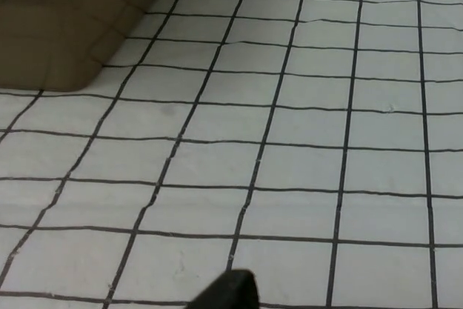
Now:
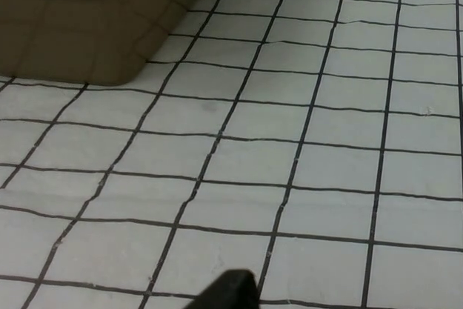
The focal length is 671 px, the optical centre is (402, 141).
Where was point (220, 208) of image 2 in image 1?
[180, 212]
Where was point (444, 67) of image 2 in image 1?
[406, 64]
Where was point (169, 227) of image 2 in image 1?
[128, 234]
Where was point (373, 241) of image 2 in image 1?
[337, 240]
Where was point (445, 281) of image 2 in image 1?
[410, 277]
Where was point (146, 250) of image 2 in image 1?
[105, 258]
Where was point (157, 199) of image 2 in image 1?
[116, 205]
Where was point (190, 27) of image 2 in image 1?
[147, 30]
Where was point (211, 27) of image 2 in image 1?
[169, 29]
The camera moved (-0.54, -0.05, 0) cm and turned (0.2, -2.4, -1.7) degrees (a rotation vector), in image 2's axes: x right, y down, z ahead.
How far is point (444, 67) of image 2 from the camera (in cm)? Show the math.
Same point in image 1: (406, 64)
Lens distortion: small
With the camera's turn undone = (406, 64) rotated by (-0.2, 2.4, 1.7) degrees = (436, 67)
Shift in x = 436 - 444 = -8 px, too small to triangulate
Estimated depth ≈ 47.2 cm
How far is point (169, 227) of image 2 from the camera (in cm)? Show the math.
Same point in image 1: (128, 234)
Lens distortion: small
With the camera's turn undone = (128, 234) rotated by (-0.2, 2.4, 1.7) degrees = (158, 227)
Shift in x = 158 - 169 = -11 px
Pixels from centre = 158 - 402 = -244 px
Depth = (focal length × move right - pixels from centre × move ahead) / shift = (671 × (-0.54) - (-244) × 0) / (-11) = (-362.34 - 0) / (-11) = -362.34 / (-11) = 32.9 cm
